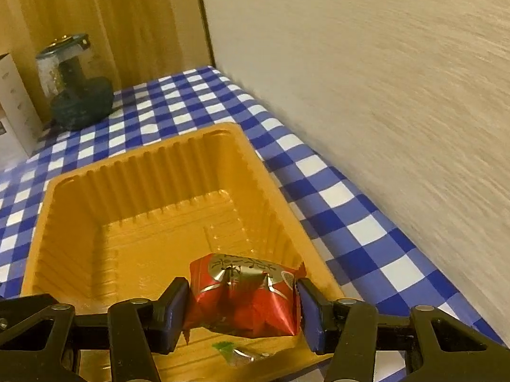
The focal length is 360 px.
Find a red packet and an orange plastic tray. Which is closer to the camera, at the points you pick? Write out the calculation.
Red packet: pixel (243, 297), depth ≈ 12.9 cm
Orange plastic tray: pixel (122, 224), depth ≈ 37.2 cm
Compare the depths: 12.9 < 37.2
Closer to the camera: red packet
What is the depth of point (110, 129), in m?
0.57
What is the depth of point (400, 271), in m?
0.26
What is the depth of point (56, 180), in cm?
34.4
